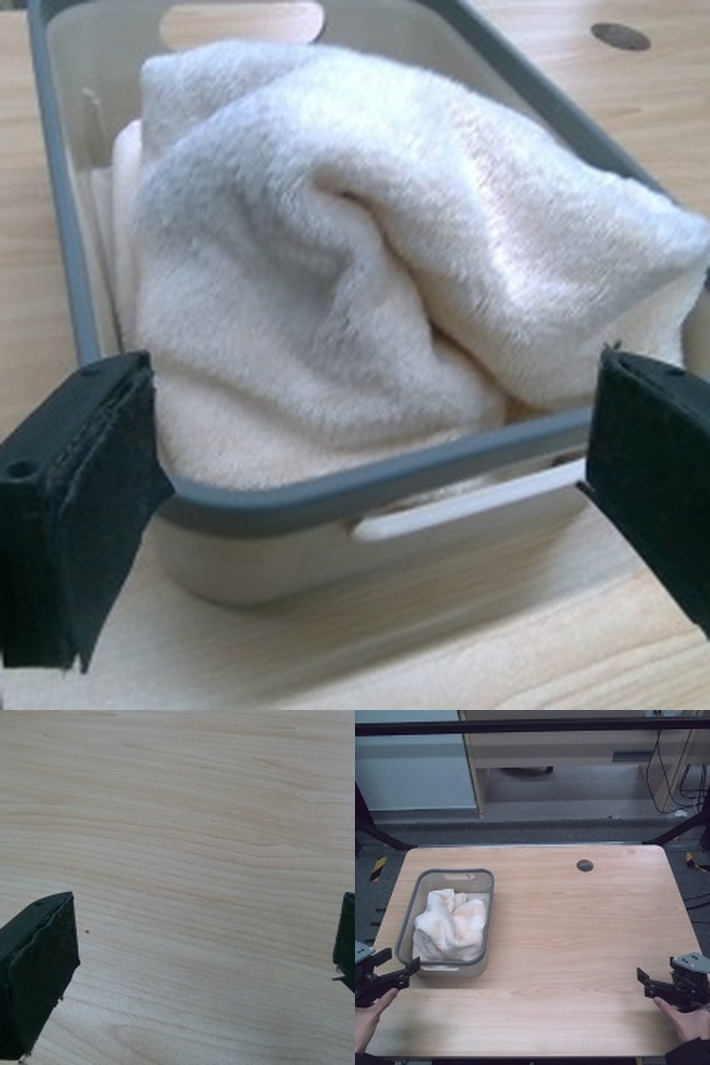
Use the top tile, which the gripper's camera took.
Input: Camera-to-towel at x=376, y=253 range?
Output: 15.6 cm
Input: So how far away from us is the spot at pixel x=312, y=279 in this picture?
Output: 16.5 cm
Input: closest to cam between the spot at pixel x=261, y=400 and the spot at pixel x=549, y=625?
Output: the spot at pixel x=261, y=400
